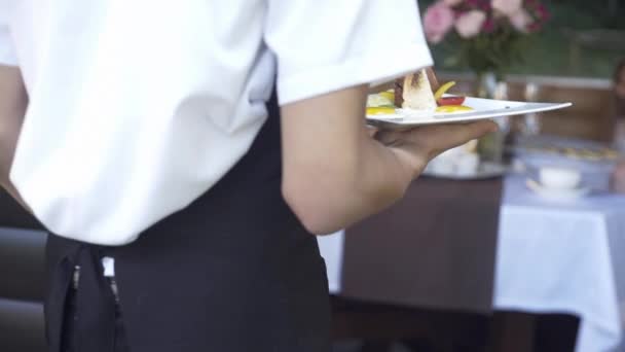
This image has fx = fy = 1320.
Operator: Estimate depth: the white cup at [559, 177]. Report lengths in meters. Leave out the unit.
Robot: 3.141
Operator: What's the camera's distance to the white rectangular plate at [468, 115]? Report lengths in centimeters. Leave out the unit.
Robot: 159.4
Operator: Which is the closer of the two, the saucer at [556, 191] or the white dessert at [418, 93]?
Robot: white dessert
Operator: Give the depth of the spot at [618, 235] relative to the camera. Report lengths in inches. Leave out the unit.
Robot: 118.2
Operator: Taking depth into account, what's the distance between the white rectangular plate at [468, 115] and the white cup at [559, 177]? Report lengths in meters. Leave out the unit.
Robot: 1.600
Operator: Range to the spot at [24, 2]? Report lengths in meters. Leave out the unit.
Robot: 1.524
